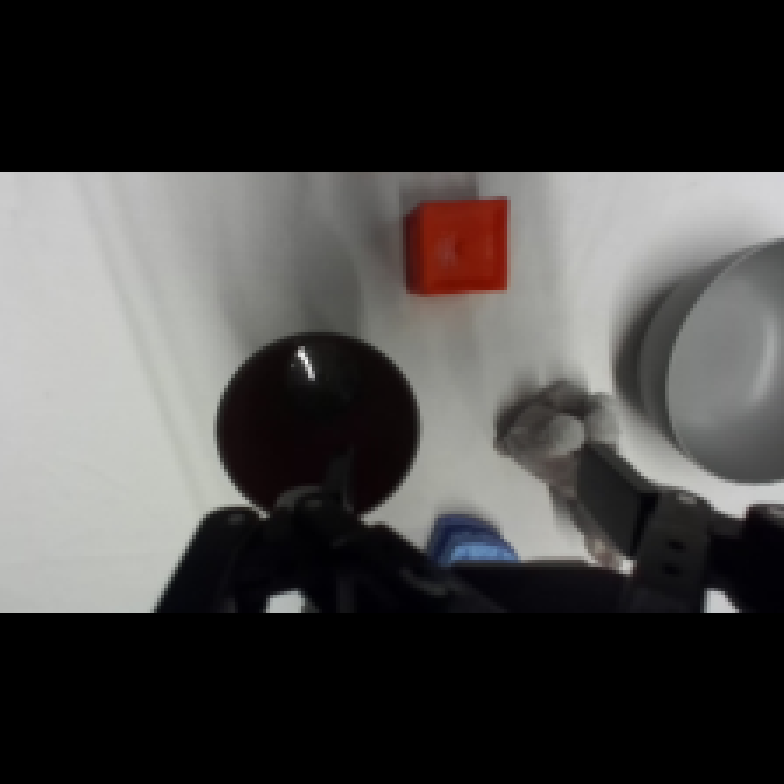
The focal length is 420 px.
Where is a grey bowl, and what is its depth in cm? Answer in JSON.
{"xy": [712, 358], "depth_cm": 34.3}
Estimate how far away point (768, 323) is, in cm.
33.9
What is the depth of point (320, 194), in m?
0.290
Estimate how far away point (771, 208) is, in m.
0.329
